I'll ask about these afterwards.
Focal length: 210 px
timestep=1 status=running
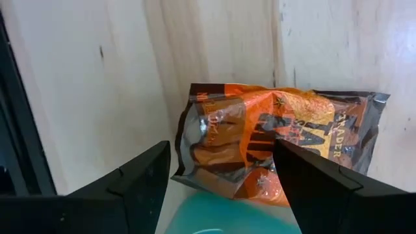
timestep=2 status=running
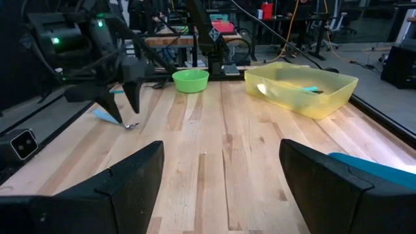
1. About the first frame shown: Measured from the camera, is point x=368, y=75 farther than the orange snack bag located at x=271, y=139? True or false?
true
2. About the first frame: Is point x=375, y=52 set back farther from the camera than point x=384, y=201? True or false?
true
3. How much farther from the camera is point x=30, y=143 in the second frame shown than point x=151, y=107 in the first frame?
26.1 cm
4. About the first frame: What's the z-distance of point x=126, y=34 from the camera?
approx. 12.4 cm
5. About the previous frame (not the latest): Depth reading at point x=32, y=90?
approx. 12.4 cm
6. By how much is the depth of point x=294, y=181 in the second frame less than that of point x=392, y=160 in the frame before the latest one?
5.7 cm
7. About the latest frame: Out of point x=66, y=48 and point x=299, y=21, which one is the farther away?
point x=299, y=21
